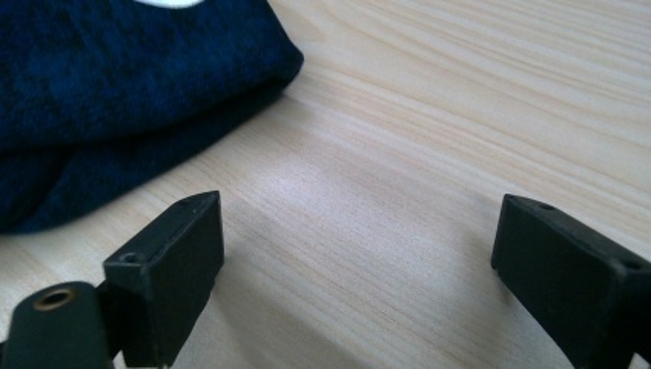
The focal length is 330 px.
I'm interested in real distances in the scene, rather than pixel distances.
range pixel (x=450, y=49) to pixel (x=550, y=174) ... 6.8cm
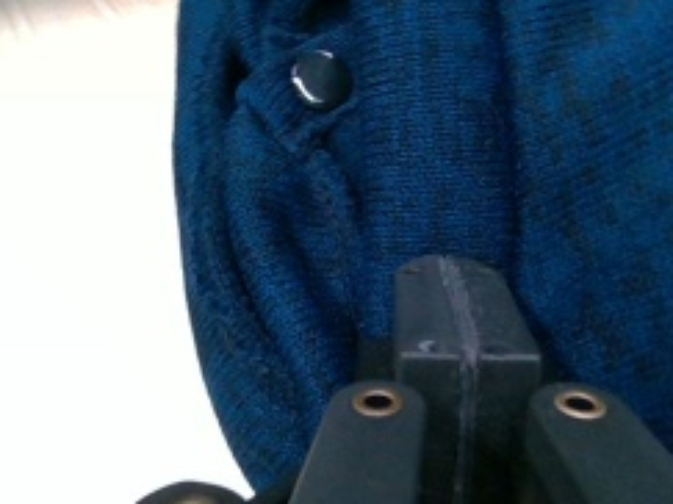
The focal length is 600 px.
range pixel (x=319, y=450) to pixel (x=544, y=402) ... 2.6cm
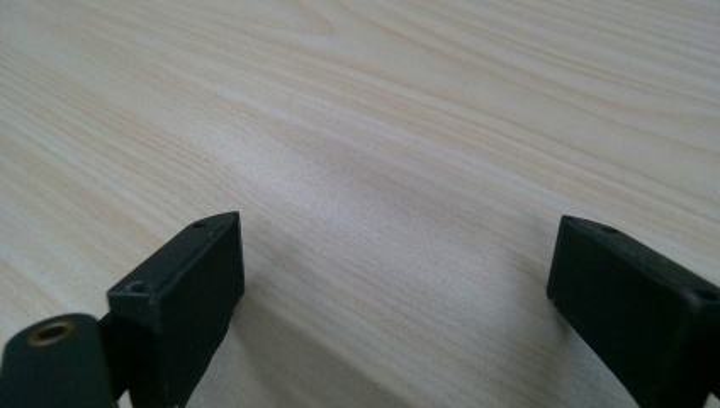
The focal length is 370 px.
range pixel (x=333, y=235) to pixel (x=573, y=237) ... 6.3cm
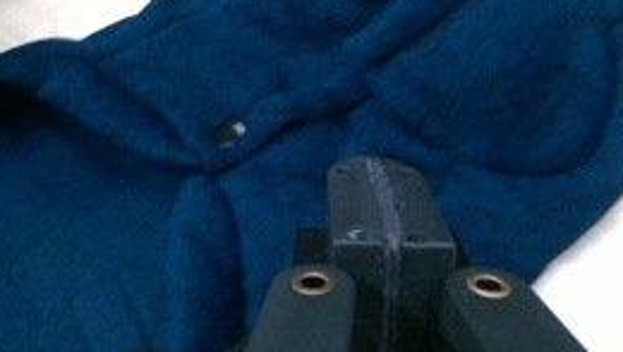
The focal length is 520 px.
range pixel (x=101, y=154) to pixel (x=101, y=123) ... 1.2cm
